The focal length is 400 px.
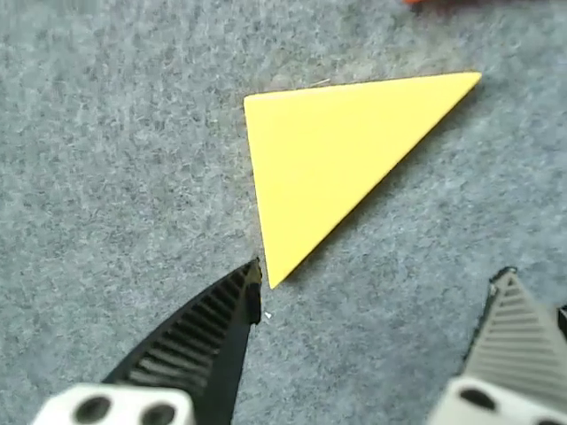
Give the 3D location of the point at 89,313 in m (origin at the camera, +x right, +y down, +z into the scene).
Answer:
(-0.081, 0.043, 0.169)

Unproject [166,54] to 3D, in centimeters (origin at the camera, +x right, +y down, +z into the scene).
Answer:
(-3.6, -4.9, 12.6)

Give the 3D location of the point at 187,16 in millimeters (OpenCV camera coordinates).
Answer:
(-29, -59, 121)

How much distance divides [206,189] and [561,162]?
0.373 ft

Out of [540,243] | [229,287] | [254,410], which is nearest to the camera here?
[229,287]

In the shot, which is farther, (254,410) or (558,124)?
(254,410)

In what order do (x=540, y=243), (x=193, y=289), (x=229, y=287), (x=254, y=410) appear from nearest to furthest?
1. (x=229, y=287)
2. (x=540, y=243)
3. (x=193, y=289)
4. (x=254, y=410)

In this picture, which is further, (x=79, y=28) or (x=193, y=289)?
(x=193, y=289)

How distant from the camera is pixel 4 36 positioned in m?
0.131

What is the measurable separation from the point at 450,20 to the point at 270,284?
98mm

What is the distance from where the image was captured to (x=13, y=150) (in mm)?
145

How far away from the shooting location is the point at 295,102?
0.117m

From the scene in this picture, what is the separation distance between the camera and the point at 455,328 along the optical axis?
0.150m

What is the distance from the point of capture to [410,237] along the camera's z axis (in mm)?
139

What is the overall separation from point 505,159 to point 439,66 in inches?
1.41

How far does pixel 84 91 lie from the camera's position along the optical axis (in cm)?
13.4

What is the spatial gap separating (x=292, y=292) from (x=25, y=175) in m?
0.109

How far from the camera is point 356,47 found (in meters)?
0.118

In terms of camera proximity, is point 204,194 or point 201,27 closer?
point 201,27

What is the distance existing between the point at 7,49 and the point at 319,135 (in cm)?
10.8

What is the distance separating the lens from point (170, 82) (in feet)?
0.423

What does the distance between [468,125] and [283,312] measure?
9.3cm

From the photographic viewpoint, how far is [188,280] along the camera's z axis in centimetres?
15.7
